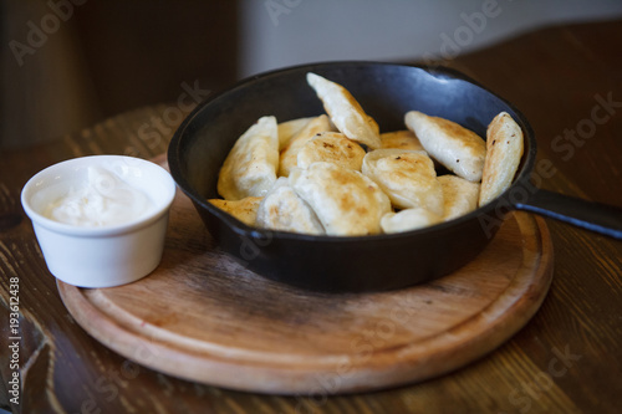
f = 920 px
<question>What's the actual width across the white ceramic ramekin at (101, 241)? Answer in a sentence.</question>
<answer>Width-wise, the white ceramic ramekin at (101, 241) comes in at 8.1 centimetres.</answer>
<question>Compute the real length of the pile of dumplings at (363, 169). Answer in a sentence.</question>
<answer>At full length, the pile of dumplings at (363, 169) measures close to 19.4 centimetres.</answer>
